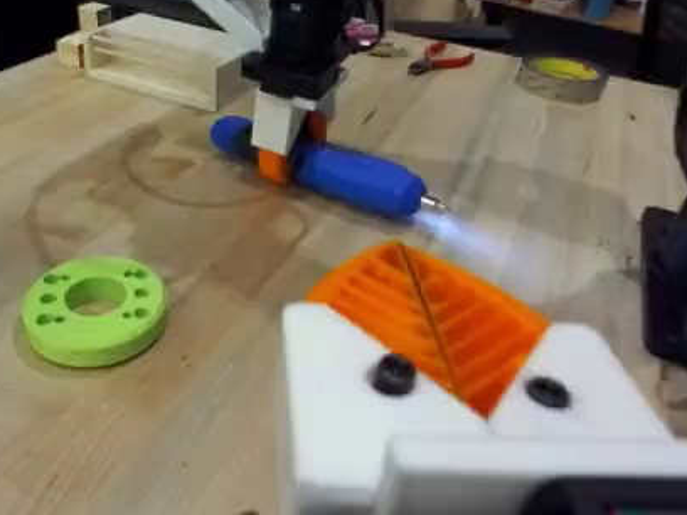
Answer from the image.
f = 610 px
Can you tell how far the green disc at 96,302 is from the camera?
40.4 cm.
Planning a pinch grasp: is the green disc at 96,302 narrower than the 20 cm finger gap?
Yes.
